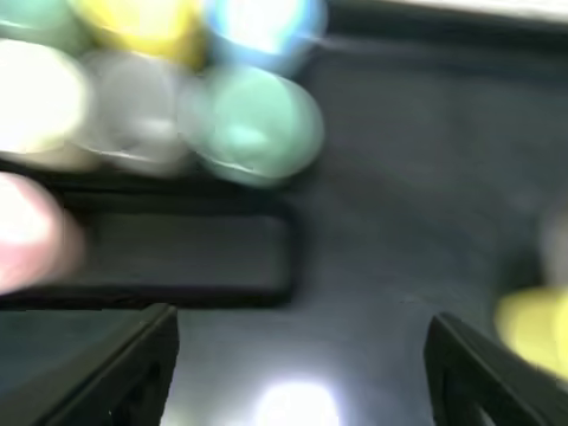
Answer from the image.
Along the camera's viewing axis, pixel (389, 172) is 362 mm out.
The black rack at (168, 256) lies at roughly 312 mm from the camera.
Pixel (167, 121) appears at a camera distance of 271 mm.
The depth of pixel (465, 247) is 361 mm.
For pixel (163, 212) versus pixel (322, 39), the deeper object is pixel (322, 39).
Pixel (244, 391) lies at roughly 303 mm from the camera.
